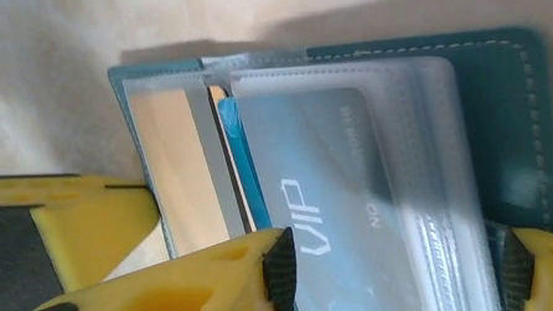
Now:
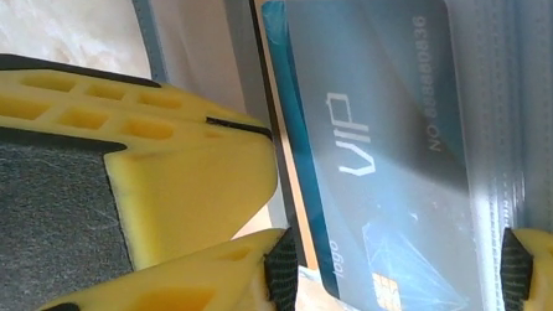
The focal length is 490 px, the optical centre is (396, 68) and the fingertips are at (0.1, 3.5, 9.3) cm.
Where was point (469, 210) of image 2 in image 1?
[413, 279]
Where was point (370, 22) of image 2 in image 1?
[306, 115]
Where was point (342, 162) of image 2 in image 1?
[303, 244]
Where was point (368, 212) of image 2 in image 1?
[331, 290]
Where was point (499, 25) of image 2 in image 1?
[409, 111]
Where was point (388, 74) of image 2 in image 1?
[328, 159]
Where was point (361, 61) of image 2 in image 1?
[305, 149]
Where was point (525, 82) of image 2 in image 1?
[438, 159]
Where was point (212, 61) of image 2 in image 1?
[184, 155]
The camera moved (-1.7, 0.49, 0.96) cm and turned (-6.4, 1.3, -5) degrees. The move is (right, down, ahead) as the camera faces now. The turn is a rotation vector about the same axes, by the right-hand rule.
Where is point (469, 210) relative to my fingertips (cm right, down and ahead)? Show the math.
In image 1: (413, 279)
Lens distortion: small
With the camera's turn undone = (413, 279) rotated by (6.4, -1.3, 5) degrees = (386, 217)
Shift in x = 386 - 469 = -83 px
Pixels from centre = 386 - 396 = -10 px
Depth = (focal length · move right - pixels from centre · move ahead) / shift = (490 · (-1.7) - (-10) · 0.96) / (-83) = (-833 - (-9.6)) / (-83) = -823.4 / (-83) = 9.9 cm
Right of the camera = (x - centre x) · depth / focal length = (469 - 396) · 9.9 / 490 = 1.5 cm
Down from the camera = (y - centre y) · depth / focal length = (210 - 68) · 9.9 / 490 = 2.9 cm
Offset = (right, down, depth) - fingertips = (1.5, 2.9, 9.9) - (0.1, 3.5, 9.3) = (1.4, -0.6, 0.6) cm
If I closed now, would that point be between the fingertips? maybe
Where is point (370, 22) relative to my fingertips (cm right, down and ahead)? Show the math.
In image 1: (306, 115)
Lens distortion: small
With the camera's turn undone = (306, 115) rotated by (6.4, -1.3, 5) degrees = (293, 52)
Shift in x = 293 - 370 = -77 px
Pixels from centre = 293 - 396 = -103 px
Depth = (focal length · move right - pixels from centre · move ahead) / shift = (490 · (-1.7) - (-103) · 0.96) / (-77) = (-833 - (-98.88)) / (-77) = -734.12 / (-77) = 9.5 cm
Right of the camera = (x - centre x) · depth / focal length = (370 - 396) · 9.5 / 490 = -0.5 cm
Down from the camera = (y - centre y) · depth / focal length = (22 - 68) · 9.5 / 490 = -0.9 cm
Offset = (right, down, depth) - fingertips = (-0.5, -0.9, 9.5) - (0.1, 3.5, 9.3) = (-0.6, -4.4, 0.2) cm
If I closed now, would that point be between the fingertips? no
